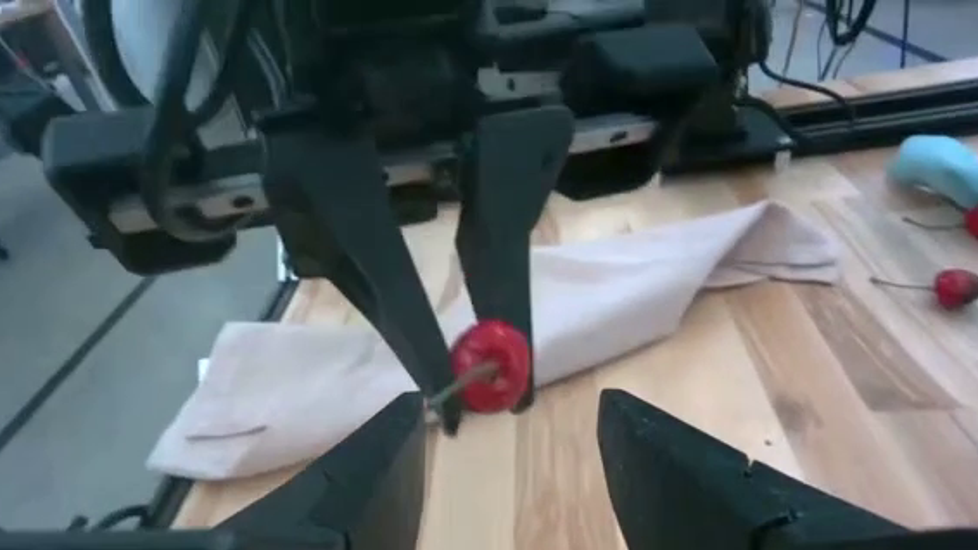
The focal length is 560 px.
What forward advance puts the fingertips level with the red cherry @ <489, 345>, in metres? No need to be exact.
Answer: about 0.02 metres
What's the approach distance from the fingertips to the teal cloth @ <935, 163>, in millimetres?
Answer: about 299 millimetres
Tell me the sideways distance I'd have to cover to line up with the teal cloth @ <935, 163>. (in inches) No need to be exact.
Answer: right: 12 inches
